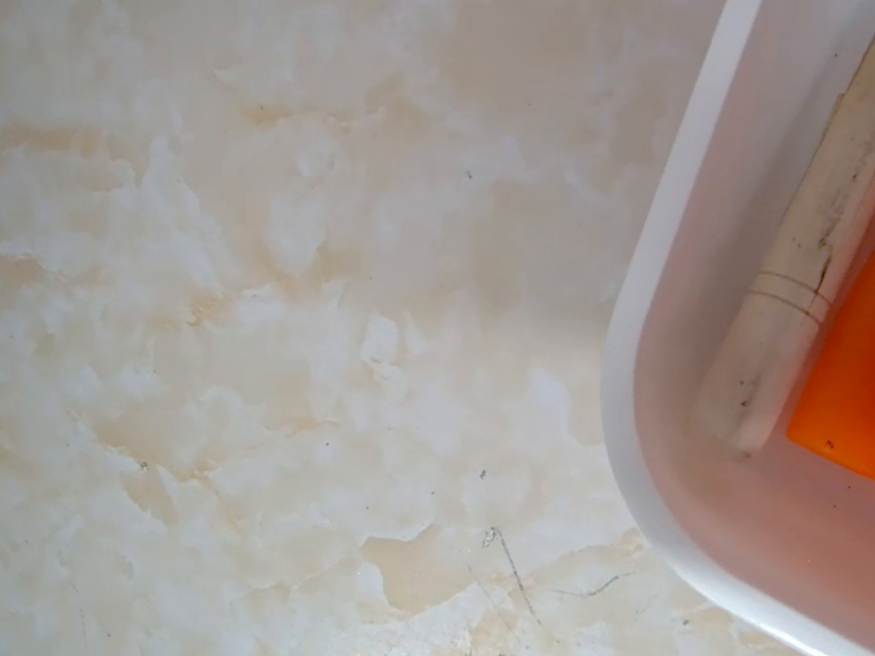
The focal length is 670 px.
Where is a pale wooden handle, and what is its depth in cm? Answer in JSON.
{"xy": [818, 236], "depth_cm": 19.1}
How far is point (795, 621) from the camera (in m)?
0.152
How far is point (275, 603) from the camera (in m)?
0.257
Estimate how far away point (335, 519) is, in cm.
25.2
